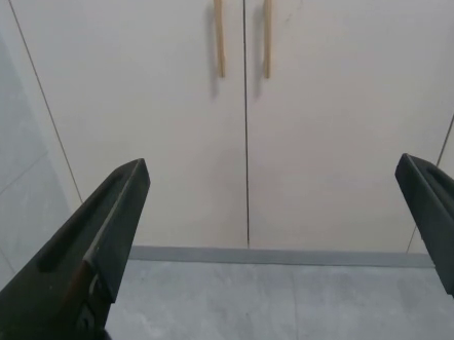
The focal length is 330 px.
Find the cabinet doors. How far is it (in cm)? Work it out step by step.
Pixel: (334, 127)
Edge pixels: (248, 118), (448, 122)
Apparent size = sqrt((448 - 248)**2 + (122 - 118)**2) = 200 px
Physical size ~ 40.9 cm
Distance = focal length * physical size / apparent size = 330 * 40.9 / 200 = 67.5 cm
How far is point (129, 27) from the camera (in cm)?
58.3
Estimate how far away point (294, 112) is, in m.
0.671
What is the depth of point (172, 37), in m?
0.593
